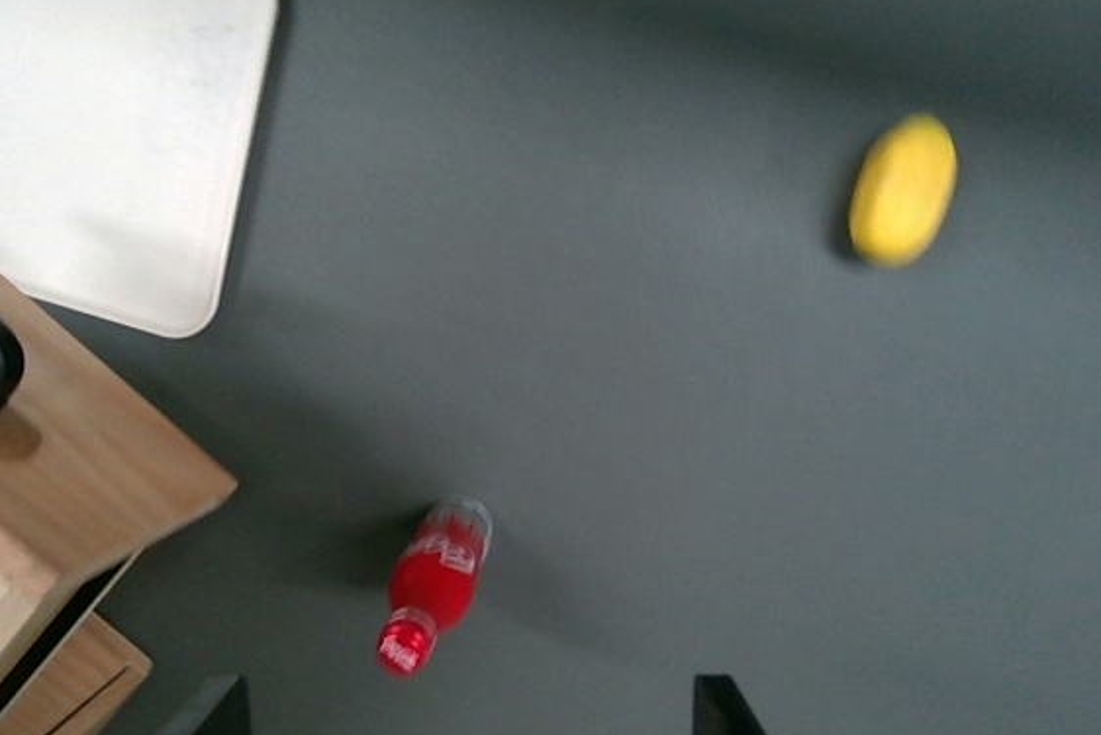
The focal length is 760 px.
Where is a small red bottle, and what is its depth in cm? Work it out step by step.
Position in the image: (437, 567)
Endpoints: (395, 574), (471, 599)
Apparent size = sqrt((471 - 395)^2 + (599 - 574)^2) = 80 px
Actual size ≈ 4.9 cm
Depth = focal length * actual size / apparent size = 760 * 4.9 / 80 = 46.6 cm
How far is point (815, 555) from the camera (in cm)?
56.1
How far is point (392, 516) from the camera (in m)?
0.58
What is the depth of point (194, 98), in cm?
52.2
